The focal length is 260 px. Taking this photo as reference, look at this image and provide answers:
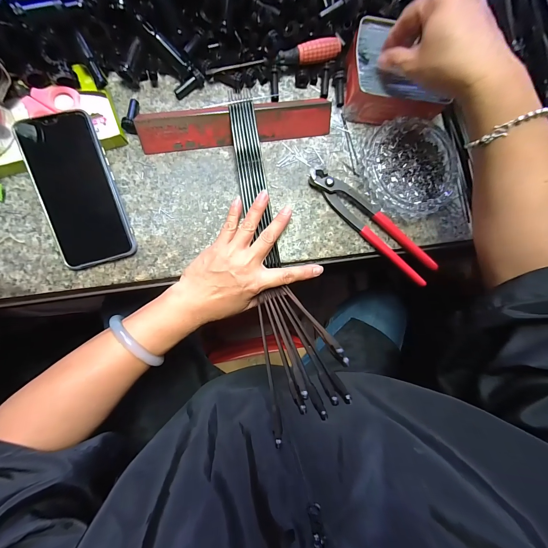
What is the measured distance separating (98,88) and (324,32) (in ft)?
0.910

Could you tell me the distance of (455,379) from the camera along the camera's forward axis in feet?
0.884

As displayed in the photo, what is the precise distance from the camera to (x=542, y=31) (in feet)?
1.130

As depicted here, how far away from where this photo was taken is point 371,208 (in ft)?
1.068

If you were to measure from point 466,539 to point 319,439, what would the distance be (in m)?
0.109

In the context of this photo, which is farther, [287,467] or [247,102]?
[247,102]

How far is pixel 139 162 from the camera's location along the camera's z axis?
0.310m

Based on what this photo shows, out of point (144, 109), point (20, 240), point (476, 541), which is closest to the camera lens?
point (476, 541)

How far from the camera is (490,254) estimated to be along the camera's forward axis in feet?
0.811

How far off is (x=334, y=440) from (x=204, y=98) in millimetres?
407

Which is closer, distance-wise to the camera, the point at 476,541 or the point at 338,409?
the point at 476,541

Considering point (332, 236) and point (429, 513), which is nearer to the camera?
point (429, 513)

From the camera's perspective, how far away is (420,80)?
0.250 m

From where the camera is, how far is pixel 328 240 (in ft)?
1.077

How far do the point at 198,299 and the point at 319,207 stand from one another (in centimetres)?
18.6

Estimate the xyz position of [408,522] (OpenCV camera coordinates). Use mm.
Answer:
(88, 163, 170)

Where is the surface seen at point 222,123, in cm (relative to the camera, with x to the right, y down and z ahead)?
(-6.1, -17.7, 30.5)

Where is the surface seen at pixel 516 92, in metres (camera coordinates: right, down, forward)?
(0.195, -0.146, 0.208)

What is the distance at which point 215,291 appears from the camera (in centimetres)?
27.9

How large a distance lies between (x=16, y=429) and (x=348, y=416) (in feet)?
0.928

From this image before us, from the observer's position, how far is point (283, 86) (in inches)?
13.43

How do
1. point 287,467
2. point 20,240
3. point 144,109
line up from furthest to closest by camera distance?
point 144,109 > point 20,240 > point 287,467

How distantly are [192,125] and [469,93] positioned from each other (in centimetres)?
27.3
